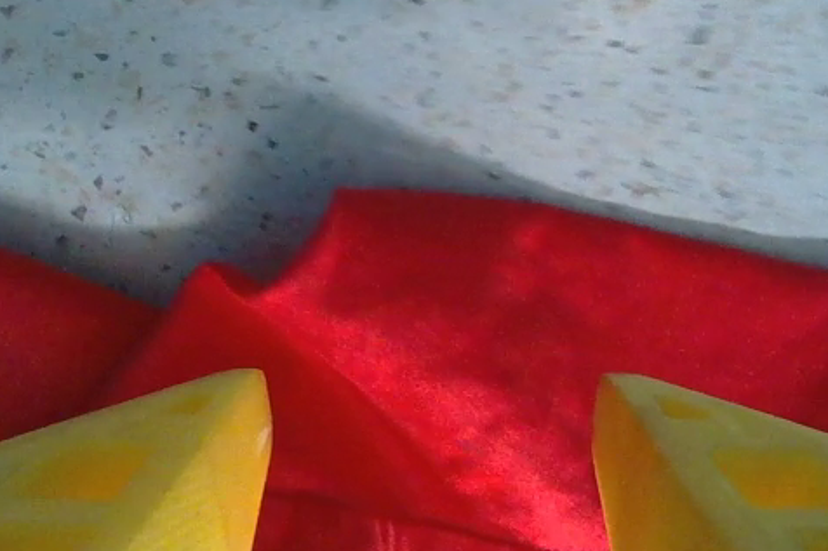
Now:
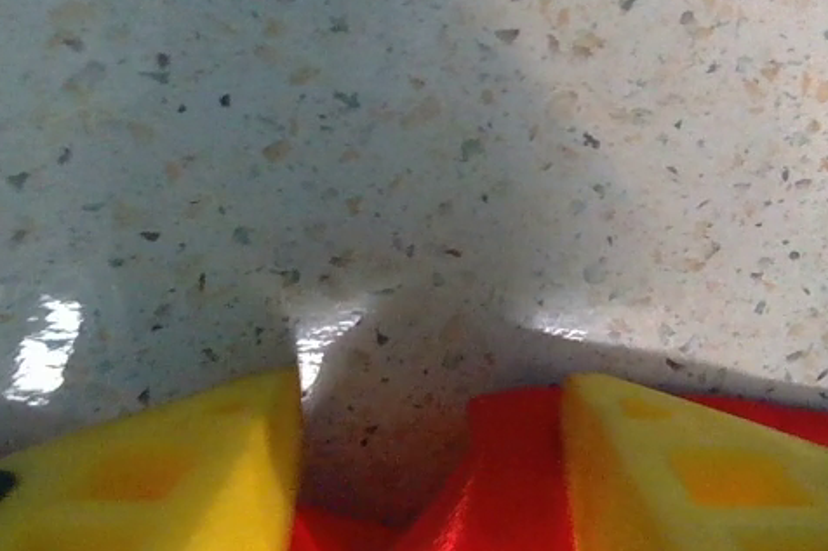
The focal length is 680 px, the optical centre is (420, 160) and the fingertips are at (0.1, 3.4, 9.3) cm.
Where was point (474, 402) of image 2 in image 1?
[338, 193]
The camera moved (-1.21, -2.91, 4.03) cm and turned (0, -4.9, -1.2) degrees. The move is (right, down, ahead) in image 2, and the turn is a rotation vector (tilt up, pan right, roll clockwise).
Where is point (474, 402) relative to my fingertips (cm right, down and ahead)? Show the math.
Match in image 1: (338, 193)
Lens distortion: small
Corrected for the turn = (338, 193) rotated by (0, 4.9, 1.2) degrees = (396, 192)
Shift in y = 192 − 402 = -210 px
Pixels from centre = 192 − 160 = 32 px
Depth = (focal length × move down − pixels from centre × move ahead) ÷ shift = (680 × (-2.91) − 32 × 4.03) ÷ (-210) = (-1978.8 − 128.96) ÷ (-210) = -2107.76 ÷ (-210) = 10.0 cm
Right of the camera = (x − centre x) × depth ÷ focal length = (474 − 420) × 10.0 ÷ 680 = 0.8 cm
Down from the camera = (y − centre y) × depth ÷ focal length = (402 − 160) × 10.0 ÷ 680 = 3.6 cm
Offset = (right, down, depth) − fingertips = (0.8, 3.6, 10.0) − (0.1, 3.4, 9.3) = (0.7, 0.2, 0.7) cm
Between the fingers? maybe
